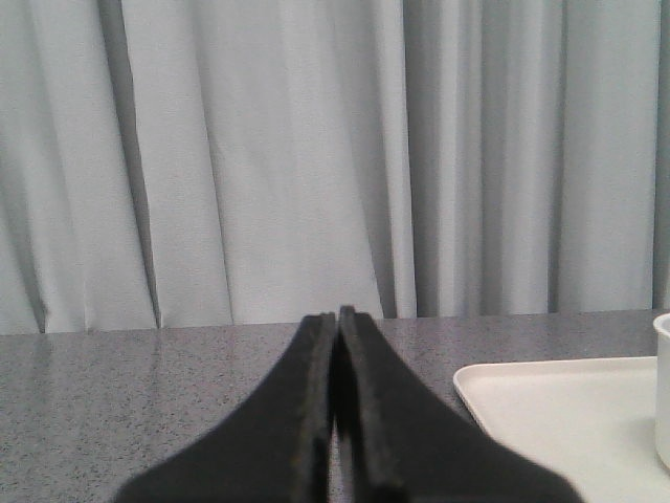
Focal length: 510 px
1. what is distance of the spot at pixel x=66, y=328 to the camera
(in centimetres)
63.7 centimeters
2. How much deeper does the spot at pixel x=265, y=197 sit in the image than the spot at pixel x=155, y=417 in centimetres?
23.2 centimeters
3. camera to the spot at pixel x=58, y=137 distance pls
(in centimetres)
59.9 centimeters
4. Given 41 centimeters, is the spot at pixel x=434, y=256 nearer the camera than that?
no
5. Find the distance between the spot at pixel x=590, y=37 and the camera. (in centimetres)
65.2 centimeters
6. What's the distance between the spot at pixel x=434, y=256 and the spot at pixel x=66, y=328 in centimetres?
47.2 centimeters
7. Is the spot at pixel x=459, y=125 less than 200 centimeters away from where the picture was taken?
yes
